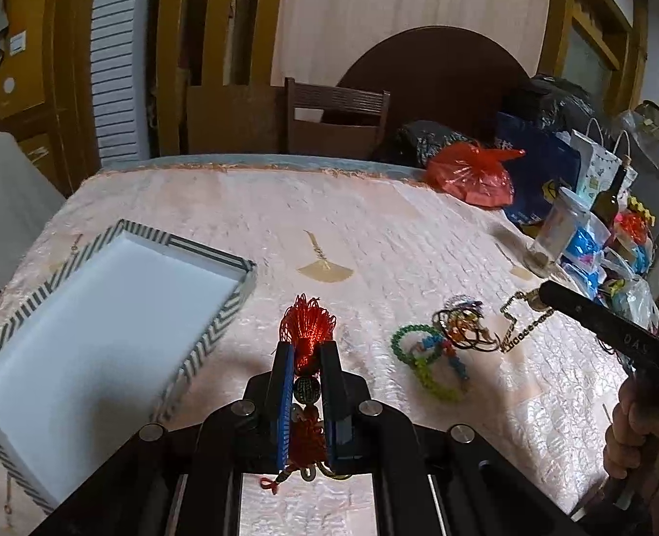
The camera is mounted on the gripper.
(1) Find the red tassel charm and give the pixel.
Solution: column 308, row 324
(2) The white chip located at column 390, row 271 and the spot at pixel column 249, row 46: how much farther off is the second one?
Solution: I can't spot any white chip.
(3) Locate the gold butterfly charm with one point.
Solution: I don't see a gold butterfly charm.
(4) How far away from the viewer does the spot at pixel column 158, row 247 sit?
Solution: 35.2 cm.
